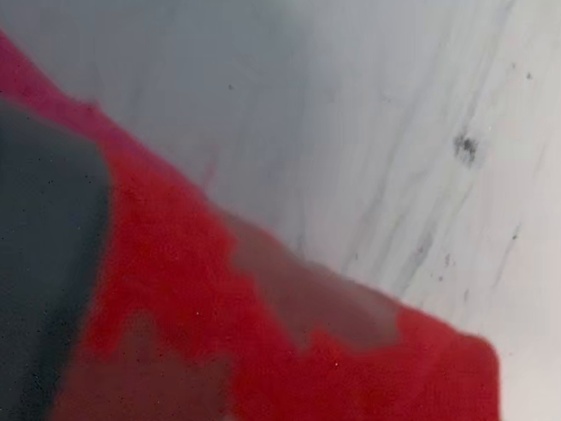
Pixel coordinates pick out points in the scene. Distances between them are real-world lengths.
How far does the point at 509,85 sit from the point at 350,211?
49 millimetres

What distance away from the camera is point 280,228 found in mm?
112

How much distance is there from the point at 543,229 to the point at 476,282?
0.02 metres

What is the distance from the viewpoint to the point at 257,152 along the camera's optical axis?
4.43 inches

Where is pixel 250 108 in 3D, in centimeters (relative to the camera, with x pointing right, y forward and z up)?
(-0.4, 11.3, 1.7)

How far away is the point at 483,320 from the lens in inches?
4.82

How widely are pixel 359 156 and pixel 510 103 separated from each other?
4.1cm

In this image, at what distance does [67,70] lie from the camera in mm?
106

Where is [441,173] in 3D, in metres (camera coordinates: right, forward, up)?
(0.035, 0.122, 0.008)

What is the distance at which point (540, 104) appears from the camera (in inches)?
5.15

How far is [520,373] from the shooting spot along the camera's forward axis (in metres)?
0.12

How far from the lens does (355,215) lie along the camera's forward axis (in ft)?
0.38

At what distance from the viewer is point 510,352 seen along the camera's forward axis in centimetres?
12.4

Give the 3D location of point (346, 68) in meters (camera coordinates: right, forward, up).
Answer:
(0.014, 0.118, 0.026)

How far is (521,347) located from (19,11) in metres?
0.11

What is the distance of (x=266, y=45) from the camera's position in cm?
11.5

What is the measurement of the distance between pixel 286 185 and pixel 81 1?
40mm
